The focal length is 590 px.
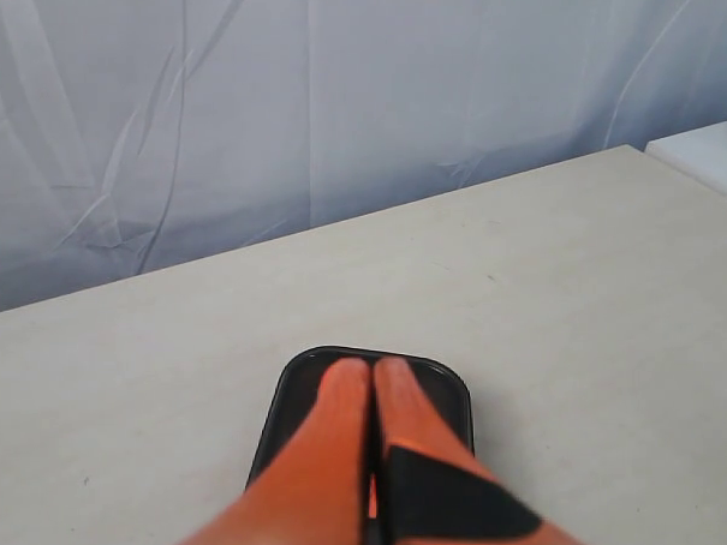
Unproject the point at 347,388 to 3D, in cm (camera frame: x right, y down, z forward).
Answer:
(-0.3, 2.0, 10.2)

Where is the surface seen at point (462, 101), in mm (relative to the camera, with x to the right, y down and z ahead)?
(141, -245, 838)

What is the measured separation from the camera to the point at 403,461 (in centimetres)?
8.1

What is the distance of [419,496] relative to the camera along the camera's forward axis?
0.072m

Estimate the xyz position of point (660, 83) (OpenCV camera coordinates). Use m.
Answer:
(0.528, -0.337, 1.049)

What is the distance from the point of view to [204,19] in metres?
0.600

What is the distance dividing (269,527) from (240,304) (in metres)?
0.600

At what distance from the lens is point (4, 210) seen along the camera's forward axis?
0.627m

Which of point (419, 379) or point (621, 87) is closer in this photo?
point (419, 379)

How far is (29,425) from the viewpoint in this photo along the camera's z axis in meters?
0.517

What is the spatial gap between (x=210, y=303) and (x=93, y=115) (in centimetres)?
22.9

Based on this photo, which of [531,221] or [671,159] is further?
[671,159]

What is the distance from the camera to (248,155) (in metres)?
0.728

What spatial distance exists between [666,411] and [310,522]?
1.956ft

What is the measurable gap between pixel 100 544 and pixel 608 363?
1.605 feet

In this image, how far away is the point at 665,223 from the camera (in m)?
0.841

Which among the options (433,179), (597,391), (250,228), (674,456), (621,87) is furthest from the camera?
(621,87)

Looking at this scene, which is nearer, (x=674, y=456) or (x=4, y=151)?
(x=674, y=456)

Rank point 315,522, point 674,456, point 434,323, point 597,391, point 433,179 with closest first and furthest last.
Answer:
point 315,522
point 674,456
point 597,391
point 434,323
point 433,179

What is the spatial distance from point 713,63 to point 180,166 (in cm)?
98.4

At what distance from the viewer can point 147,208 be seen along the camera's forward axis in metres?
0.708

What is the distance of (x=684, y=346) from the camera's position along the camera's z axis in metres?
0.646

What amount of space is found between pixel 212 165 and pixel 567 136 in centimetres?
61.9
